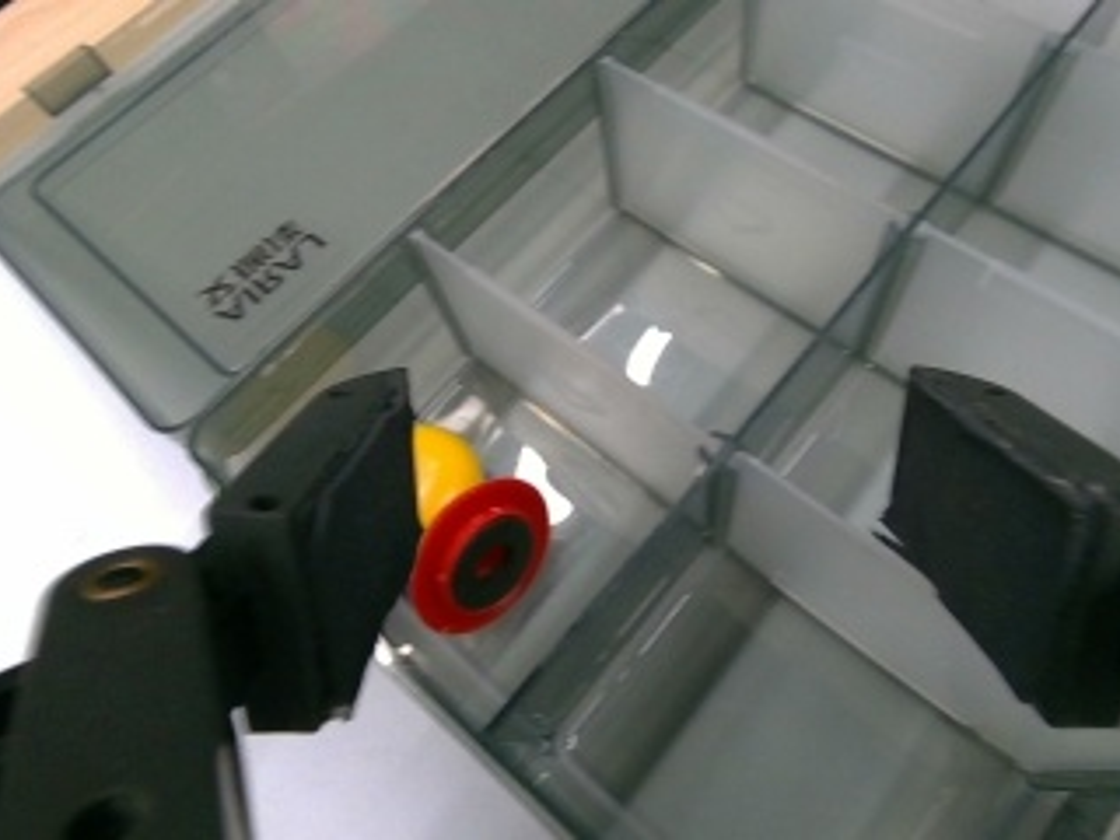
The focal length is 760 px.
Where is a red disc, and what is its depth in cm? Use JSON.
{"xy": [484, 544], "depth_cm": 12.2}
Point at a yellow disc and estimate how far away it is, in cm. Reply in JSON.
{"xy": [449, 463], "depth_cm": 13.5}
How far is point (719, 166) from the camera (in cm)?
13.9
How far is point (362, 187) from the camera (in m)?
0.184
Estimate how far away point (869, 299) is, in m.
0.124
